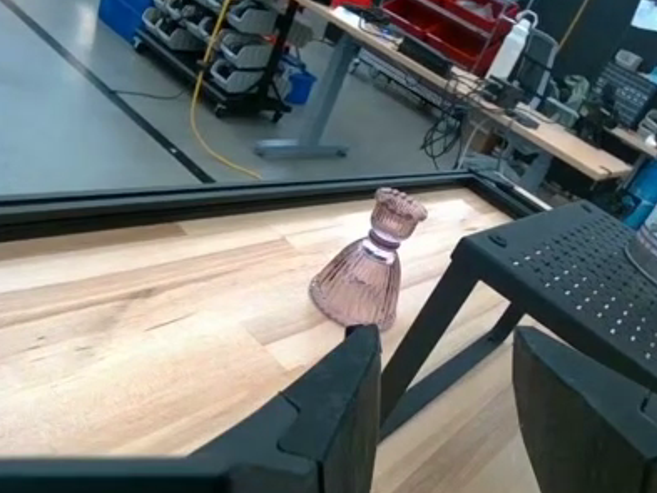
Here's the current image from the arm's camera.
(1) Estimate depth: pixel (x=398, y=84). Measure in millimeters.
Solution: 5207
(2) Which has more distance from the camera: pixel (x=286, y=132) or pixel (x=82, y=385)?
Solution: pixel (x=286, y=132)
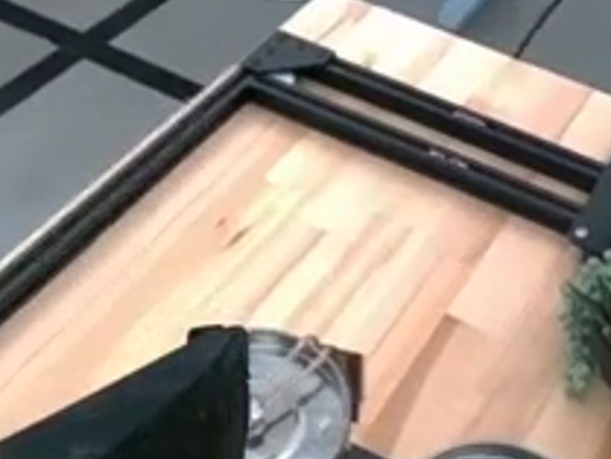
(3) Estimate depth: pixel (x=355, y=287). Measure in millimeters.
Solution: 691
(4) Which has more distance from the camera: pixel (x=171, y=100) or pixel (x=548, y=214)?
Solution: pixel (x=171, y=100)
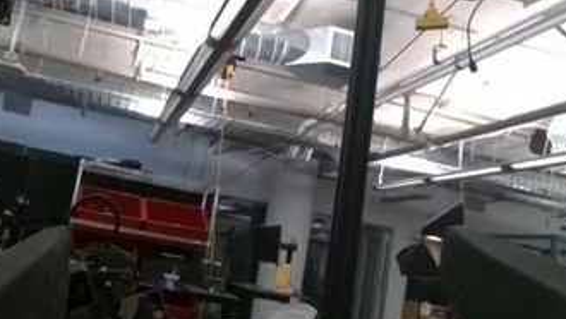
(5) Estimate depth: pixel (x=98, y=143). Measure in millimeters.
Solution: 5189
(6) Which has more distance from the camera: pixel (x=270, y=117) or pixel (x=71, y=52)?
Solution: pixel (x=270, y=117)
